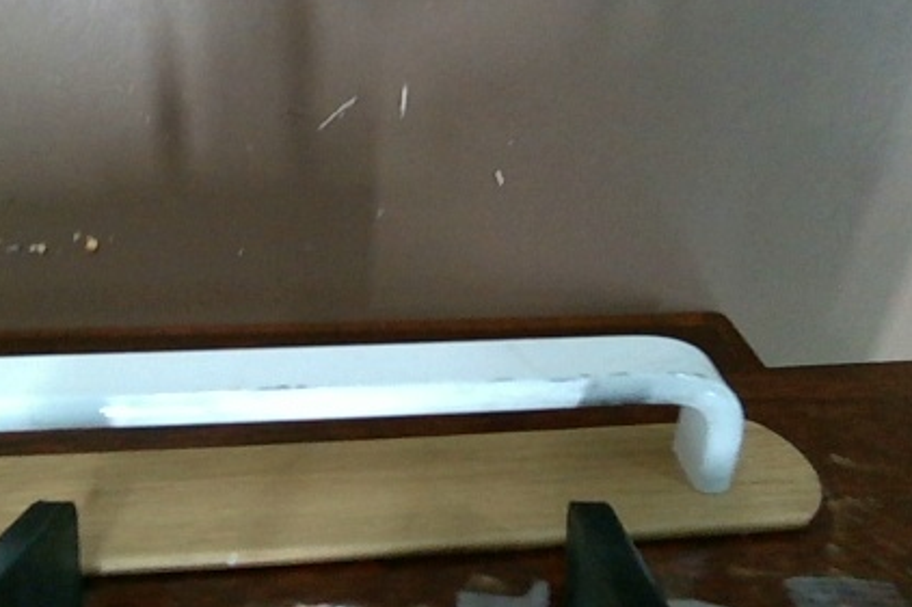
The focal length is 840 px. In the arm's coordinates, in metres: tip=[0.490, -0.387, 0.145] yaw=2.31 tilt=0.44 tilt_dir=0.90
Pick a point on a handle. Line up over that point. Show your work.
Handle: pixel (284, 389)
Where the gripper would land: (308, 166)
Error right in the image ≈ -0.005 m
Error up in the image ≈ 0.026 m, ignoring height (the point only appears below the landing spot because of the viewpoint)
Image right, in the arm's axes = (cos(yaw), sin(yaw)) = (cos(2.31), sin(2.31)) = (-0.674, 0.739)
Image up, in the arm's axes = (-sin(yaw), cos(yaw)) = (-0.739, -0.674)
Move = error right × image right + error up × image up = -0.005 × (-0.674, 0.739) + 0.026 × (-0.739, -0.674) = (-0.016, -0.021) m
New position = tip + move = (0.490, -0.387) + (-0.016, -0.021) = (0.474, -0.408) m
Length of the move = √((-0.016)² + (-0.021)²) = 0.026 m
Lined up to begin with (within 0.02 m)? 0.026 ≥ 0.02, so no
